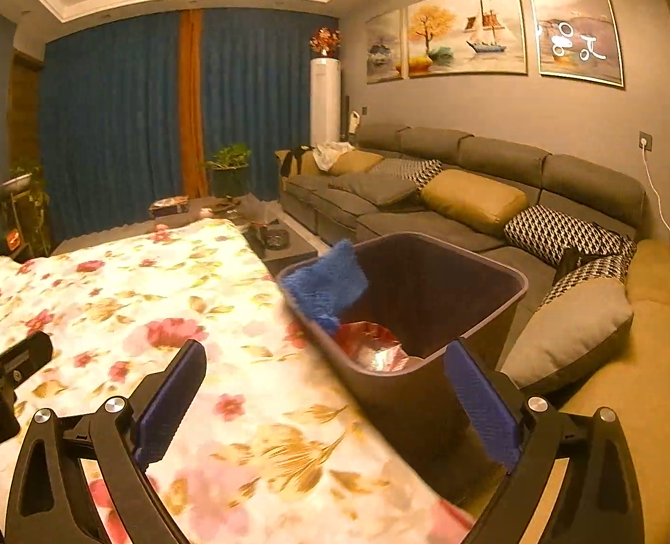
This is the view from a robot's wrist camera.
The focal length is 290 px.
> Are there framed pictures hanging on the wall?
Yes, there are.
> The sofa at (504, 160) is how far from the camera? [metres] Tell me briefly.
Estimated at 1.46 meters.
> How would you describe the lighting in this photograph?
The room is lit by warm, yellowish indoor light, with the tablecloth appearing notably bright.
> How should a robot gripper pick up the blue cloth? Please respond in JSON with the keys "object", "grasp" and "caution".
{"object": "blue cloth", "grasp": "Pinch a raised fold of the fabric between the jaws and lift straight up.", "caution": "Avoid catching the rim of the bin or the shiny crumpled item beside the cloth."}
